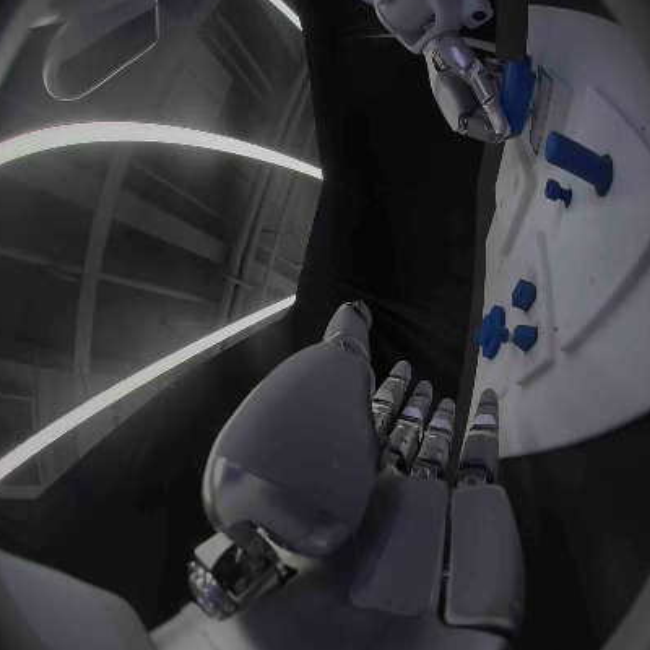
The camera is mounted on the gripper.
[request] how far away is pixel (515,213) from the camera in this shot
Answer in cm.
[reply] ~19.4 centimetres
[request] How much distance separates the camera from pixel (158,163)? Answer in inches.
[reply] ~60.5 inches
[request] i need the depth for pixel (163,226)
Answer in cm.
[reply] ~171.8 centimetres
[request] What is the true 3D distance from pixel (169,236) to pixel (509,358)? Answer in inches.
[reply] ~98.1 inches
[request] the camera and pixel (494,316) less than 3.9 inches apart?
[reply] No
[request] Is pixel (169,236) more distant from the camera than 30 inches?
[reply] Yes
